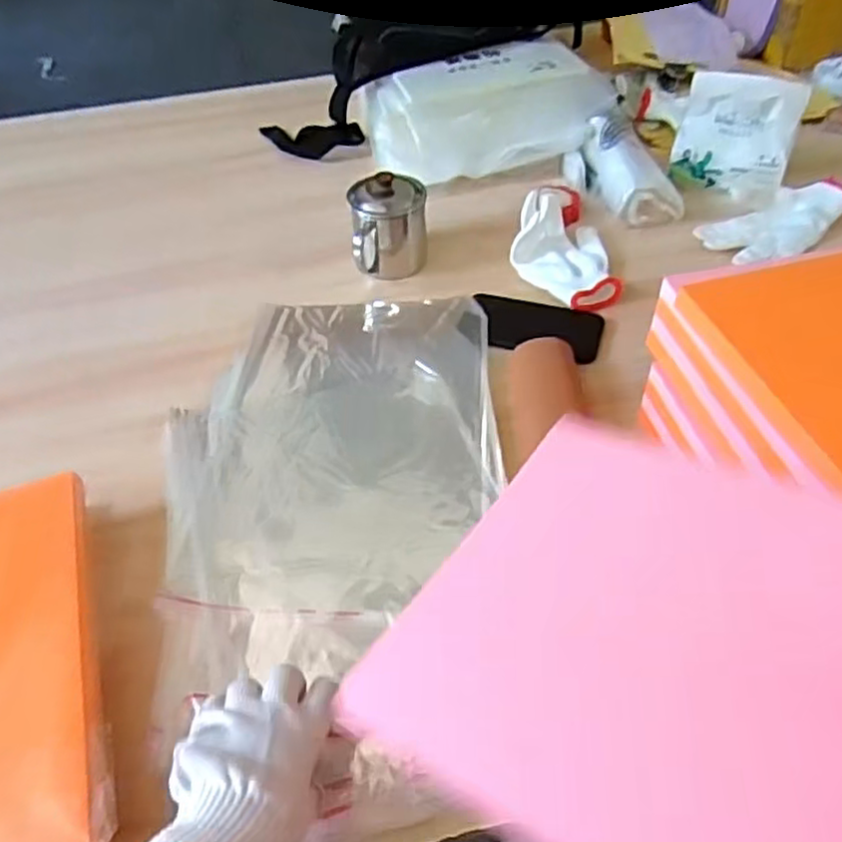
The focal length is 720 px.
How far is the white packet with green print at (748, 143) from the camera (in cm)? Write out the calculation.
Edge pixels: (771, 75), (734, 199)
Physical span ≈ 16.1 cm
Span in the image = √((771 − 734)² + (199 − 75)²) = 129 px
Distance from the camera = focal length × physical span / span in the image = 720 × 16.1 / 129 = 89.9 cm
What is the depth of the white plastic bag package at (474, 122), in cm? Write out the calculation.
Edge pixels: (369, 144), (608, 81)
Physical span ≈ 34.5 cm
Span in the image = √((608 − 369)² + (144 − 81)²) = 247 px
Distance from the camera = focal length × physical span / span in the image = 720 × 34.5 / 247 = 100.6 cm
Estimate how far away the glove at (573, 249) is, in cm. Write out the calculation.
Edge pixels: (535, 188), (596, 311)
Physical span ≈ 16.4 cm
Span in the image = √((596 − 535)² + (311 − 188)²) = 137 px
Distance from the camera = focal length × physical span / span in the image = 720 × 16.4 / 137 = 86.2 cm
